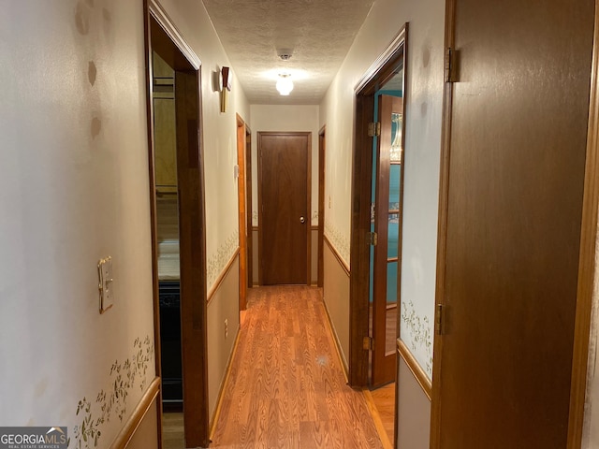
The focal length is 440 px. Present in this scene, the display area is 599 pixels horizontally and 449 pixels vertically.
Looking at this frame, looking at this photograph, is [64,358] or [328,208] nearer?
[64,358]

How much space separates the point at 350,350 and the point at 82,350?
2.30 metres

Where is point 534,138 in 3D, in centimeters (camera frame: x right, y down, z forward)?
(47, -17, 86)

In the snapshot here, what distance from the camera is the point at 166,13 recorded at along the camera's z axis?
5.12ft

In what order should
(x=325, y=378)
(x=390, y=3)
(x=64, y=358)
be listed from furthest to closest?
(x=325, y=378), (x=390, y=3), (x=64, y=358)

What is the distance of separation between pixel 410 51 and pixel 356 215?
1336 millimetres

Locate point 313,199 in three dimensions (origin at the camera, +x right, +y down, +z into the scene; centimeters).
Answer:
(18, -32, 564)

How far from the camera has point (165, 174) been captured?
2678mm

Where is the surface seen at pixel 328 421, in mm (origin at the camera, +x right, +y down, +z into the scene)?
(178, 1189, 2627)

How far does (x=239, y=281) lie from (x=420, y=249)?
284cm

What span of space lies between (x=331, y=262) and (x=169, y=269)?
1.79m

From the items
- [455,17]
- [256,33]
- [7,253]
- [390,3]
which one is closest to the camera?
[7,253]

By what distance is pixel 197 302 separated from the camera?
2252mm

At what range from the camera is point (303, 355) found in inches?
140

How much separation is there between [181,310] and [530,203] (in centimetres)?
181

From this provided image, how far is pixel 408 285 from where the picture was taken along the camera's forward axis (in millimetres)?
1752

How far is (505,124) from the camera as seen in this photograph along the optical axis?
3.19 ft

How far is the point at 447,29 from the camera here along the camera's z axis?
4.20 feet

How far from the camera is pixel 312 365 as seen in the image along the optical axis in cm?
339

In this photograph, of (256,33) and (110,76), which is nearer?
(110,76)

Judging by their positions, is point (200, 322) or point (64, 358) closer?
point (64, 358)

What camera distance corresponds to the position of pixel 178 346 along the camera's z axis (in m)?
2.70

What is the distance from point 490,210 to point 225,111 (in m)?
2.32
